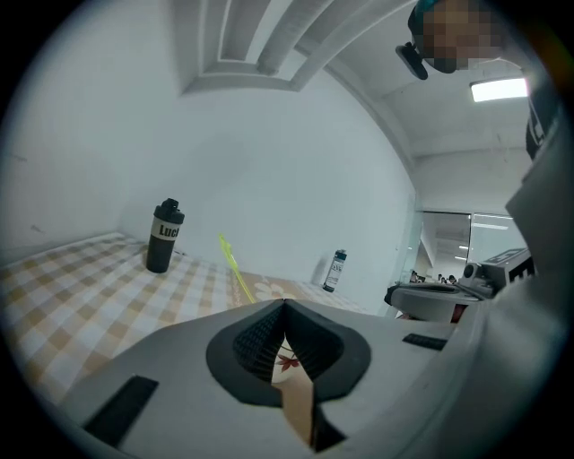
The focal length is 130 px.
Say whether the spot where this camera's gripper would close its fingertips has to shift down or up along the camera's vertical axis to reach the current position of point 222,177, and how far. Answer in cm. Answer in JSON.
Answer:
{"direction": "up", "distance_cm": 27.6}

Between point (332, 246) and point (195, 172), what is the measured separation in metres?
0.861

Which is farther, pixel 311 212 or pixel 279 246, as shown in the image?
pixel 311 212

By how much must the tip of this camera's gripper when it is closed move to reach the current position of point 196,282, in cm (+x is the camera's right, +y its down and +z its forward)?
(-28.3, 11.2, 24.4)

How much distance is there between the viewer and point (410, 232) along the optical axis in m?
1.592

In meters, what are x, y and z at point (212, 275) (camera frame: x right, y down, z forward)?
(-0.270, 0.169, 0.440)

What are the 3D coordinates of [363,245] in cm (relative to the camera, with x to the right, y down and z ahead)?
(64.0, 13.5, 103.3)

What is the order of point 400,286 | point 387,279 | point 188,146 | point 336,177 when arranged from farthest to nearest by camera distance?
point 387,279
point 336,177
point 188,146
point 400,286

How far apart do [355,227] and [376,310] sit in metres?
1.289

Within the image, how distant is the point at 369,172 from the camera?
3.284ft

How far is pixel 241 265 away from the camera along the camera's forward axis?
1.993 ft

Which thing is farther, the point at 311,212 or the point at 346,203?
the point at 346,203

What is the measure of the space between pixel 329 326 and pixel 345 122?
125.4cm

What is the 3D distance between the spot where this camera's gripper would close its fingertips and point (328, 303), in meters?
0.574

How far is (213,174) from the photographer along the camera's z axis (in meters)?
0.515

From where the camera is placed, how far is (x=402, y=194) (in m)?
1.388

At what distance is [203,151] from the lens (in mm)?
482

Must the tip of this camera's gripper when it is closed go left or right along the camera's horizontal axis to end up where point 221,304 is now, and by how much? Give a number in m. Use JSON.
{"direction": "left", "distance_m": 0.182}

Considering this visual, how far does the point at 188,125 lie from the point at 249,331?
757mm

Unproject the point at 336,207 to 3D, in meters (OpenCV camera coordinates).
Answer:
(0.326, -0.141, 0.846)

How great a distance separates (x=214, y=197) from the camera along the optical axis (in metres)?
0.530

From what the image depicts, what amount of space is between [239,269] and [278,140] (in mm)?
676

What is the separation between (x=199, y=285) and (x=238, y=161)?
0.519 metres

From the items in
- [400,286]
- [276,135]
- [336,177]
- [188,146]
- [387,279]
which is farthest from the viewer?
[387,279]

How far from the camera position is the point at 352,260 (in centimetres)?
98.3

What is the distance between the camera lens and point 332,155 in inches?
31.27

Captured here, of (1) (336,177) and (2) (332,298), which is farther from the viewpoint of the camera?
(1) (336,177)
